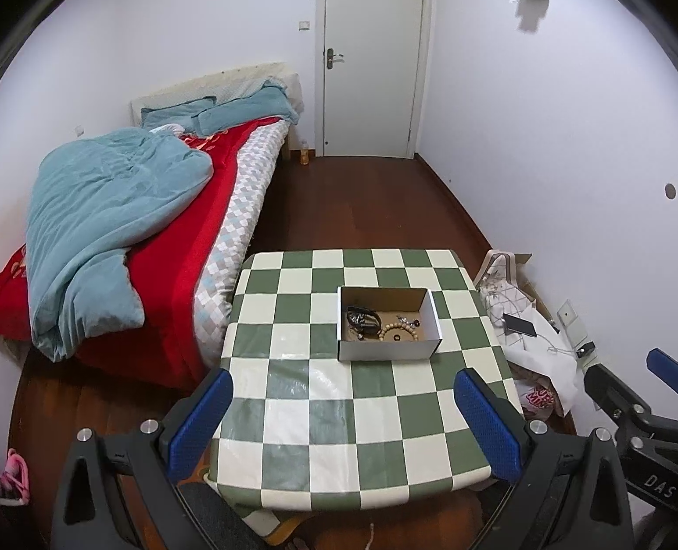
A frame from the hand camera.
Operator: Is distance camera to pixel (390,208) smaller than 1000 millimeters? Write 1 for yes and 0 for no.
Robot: 0
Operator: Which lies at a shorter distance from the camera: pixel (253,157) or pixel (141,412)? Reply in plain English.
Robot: Pixel (141,412) is closer.
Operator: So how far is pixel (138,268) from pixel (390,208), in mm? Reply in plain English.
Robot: Around 1464 millimeters, point to point.
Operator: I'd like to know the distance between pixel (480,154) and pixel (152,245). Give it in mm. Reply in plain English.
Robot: Close to 1625 millimeters.
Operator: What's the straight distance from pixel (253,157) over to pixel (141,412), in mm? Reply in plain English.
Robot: My estimate is 1173 millimeters.
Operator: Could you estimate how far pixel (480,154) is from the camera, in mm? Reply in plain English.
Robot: That's 1302 millimeters.
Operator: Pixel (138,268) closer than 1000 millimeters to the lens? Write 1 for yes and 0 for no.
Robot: 1
